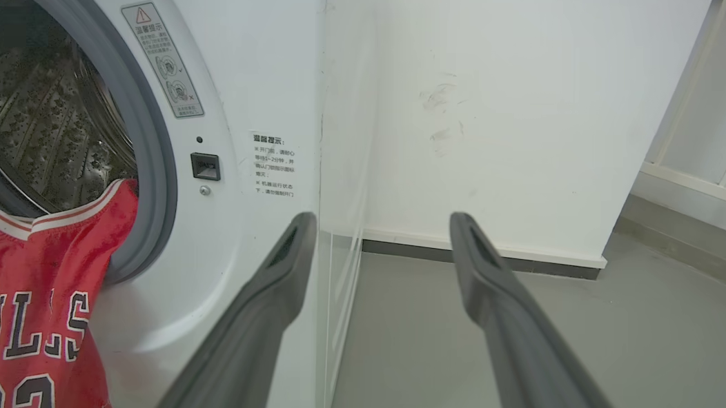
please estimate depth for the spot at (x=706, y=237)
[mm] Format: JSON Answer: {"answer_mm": 1144}
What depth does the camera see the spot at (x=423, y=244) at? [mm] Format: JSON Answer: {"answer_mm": 999}
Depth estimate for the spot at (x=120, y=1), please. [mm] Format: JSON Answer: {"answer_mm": 237}
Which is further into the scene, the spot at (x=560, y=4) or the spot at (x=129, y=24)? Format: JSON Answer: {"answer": "spot at (x=560, y=4)"}
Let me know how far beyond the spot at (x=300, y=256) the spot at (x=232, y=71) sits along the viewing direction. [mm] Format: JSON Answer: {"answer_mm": 136}
